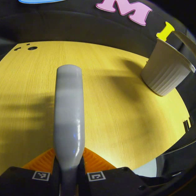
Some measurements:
Can you see whether the spot at pixel (135, 55) or the wooden tabletop at (11, 113) is farther from the camera?
The spot at pixel (135, 55)
How far is the spot at pixel (91, 66) from me, looking through this camera in cm?
About 36.5 cm
How distant is the small grey broom at (69, 113) from the wooden tabletop at (11, 113) in cm?
About 18.5 cm
Distance of the spot at pixel (52, 61) relative to the spot at pixel (135, 55) in cm?
About 59.7 cm
Would you say the small grey broom at (69, 113) or the spot at pixel (4, 134) is farther from the camera?
The spot at pixel (4, 134)
Do you think the spot at pixel (52, 61) or the spot at pixel (134, 53) is closer to the camera?
The spot at pixel (52, 61)
How far is the spot at pixel (144, 108) from me, looking through this camera in cm?
About 31.7 cm
